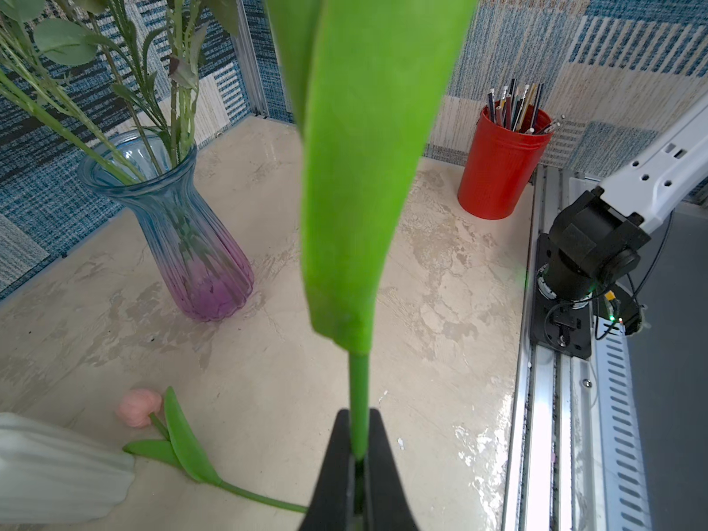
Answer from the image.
**Depth reading at the spot at x=229, y=275?**
394 millimetres

**Looking at this photo, is the spot at x=330, y=455 or the spot at x=582, y=119 farther from where the picture was taken?**
the spot at x=582, y=119

**For the log: distance between the spot at x=330, y=455 and the spot at x=153, y=323?**
451 millimetres

**Okay, the spot at x=153, y=323 versus the spot at x=67, y=479: which one's closer to the camera?**
the spot at x=67, y=479

**I want to know how far the spot at x=693, y=304 is from the camera.**
416 millimetres

**Tell me the distance from the camera to the spot at x=250, y=336.**
412 millimetres

**Taking depth into account, what's the distance between the spot at x=229, y=275 and the spot at x=582, y=119?**
666 millimetres

